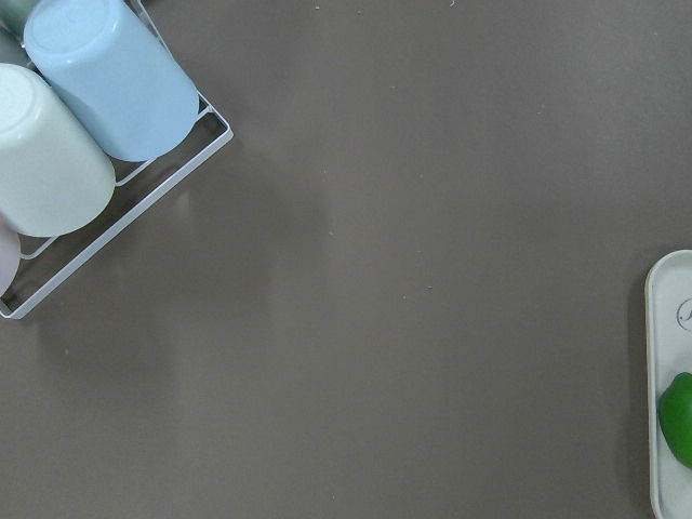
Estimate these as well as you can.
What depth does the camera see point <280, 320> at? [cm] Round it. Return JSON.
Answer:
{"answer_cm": 39}
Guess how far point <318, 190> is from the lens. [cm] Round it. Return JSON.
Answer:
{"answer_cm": 41}
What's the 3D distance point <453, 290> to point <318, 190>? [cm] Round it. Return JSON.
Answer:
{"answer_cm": 14}
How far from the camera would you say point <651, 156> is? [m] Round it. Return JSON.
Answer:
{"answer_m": 0.42}
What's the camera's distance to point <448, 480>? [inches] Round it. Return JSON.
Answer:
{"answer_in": 15}
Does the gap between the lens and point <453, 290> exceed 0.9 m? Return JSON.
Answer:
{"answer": false}
